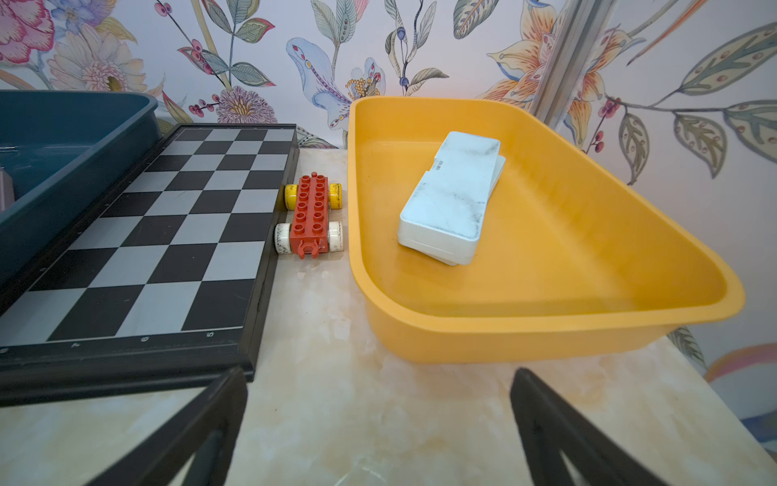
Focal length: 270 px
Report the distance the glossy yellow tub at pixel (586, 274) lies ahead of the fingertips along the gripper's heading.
around 6.0in
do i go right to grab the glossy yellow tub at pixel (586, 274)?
yes
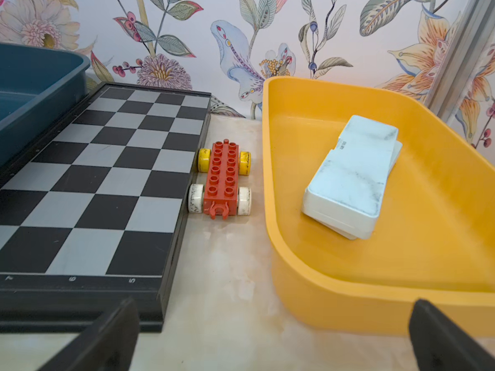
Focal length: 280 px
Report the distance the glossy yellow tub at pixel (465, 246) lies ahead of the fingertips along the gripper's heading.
around 6.5in
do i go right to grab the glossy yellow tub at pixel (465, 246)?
yes
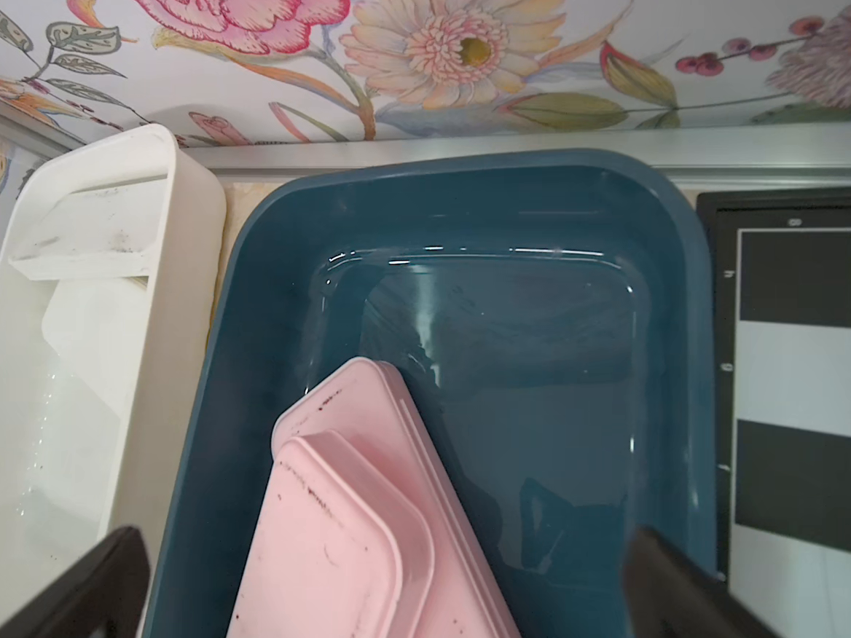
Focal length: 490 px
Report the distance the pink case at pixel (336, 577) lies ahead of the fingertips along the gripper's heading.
around 2.7in
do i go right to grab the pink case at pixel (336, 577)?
no
